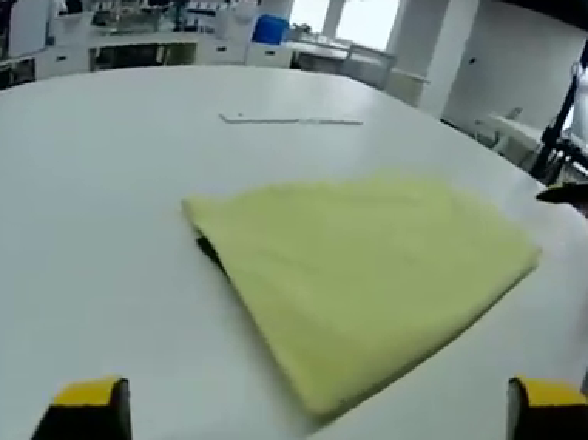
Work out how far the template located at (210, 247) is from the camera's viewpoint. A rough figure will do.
Close to 26 cm.

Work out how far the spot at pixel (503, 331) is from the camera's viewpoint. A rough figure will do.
Close to 23 cm.

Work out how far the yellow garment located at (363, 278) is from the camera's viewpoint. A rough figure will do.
Close to 25 cm.

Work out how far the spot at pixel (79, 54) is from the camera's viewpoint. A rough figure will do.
Close to 163 cm.

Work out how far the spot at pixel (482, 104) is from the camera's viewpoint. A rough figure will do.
Close to 447 cm.

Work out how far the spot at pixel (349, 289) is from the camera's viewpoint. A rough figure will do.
Close to 24 cm.

